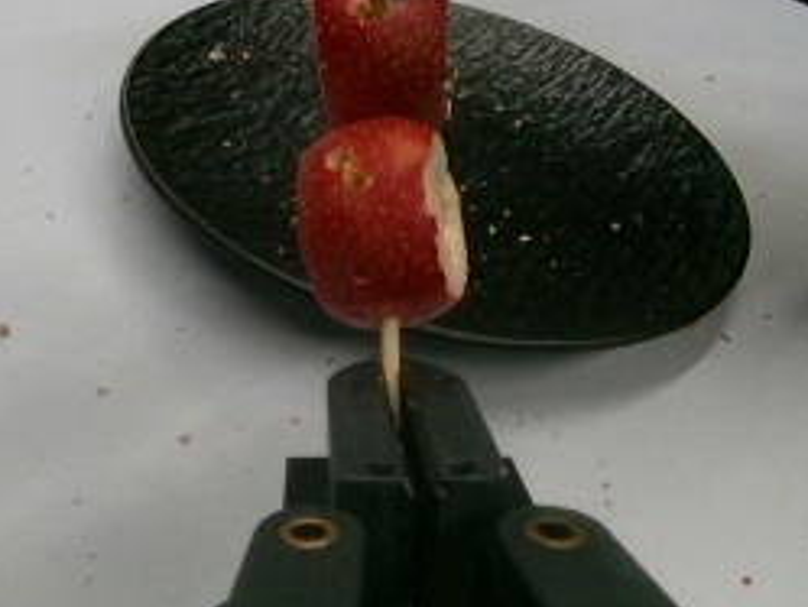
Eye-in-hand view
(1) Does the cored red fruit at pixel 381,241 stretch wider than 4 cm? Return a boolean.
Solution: False
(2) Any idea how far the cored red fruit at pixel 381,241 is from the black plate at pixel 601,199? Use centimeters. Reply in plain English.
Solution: ~19 cm
